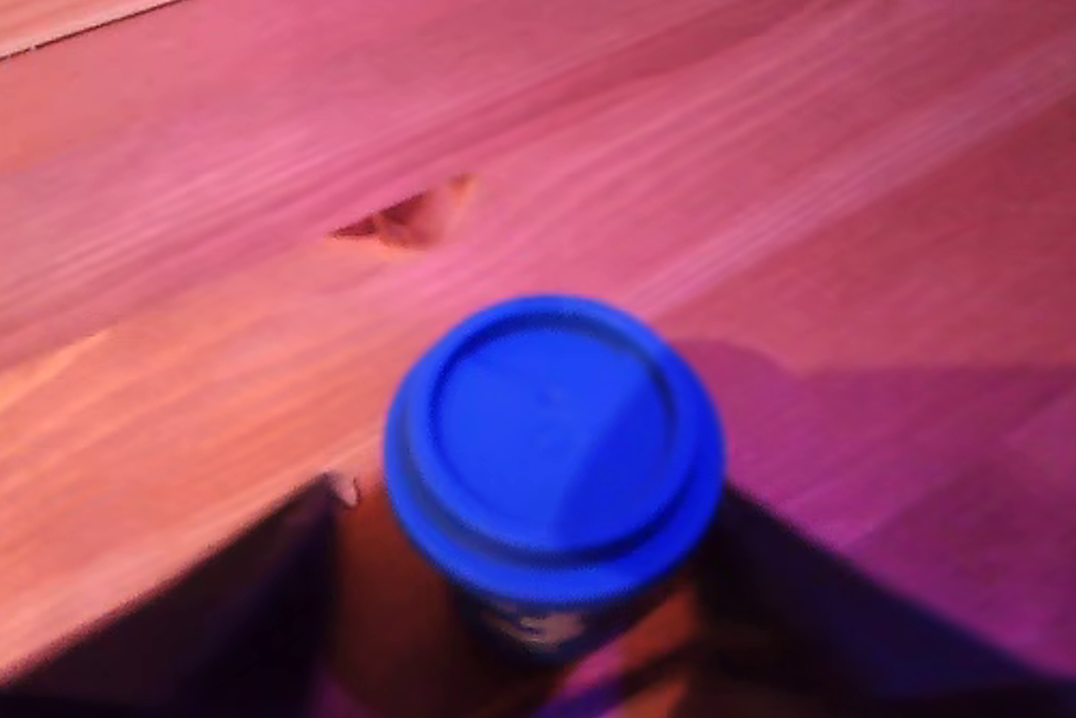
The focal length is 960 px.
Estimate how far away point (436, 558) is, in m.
0.093
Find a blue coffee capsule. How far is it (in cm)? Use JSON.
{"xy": [549, 457], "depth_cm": 9.6}
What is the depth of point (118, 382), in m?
0.150
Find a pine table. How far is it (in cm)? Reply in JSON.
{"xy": [890, 127], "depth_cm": 18.4}
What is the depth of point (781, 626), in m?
0.090
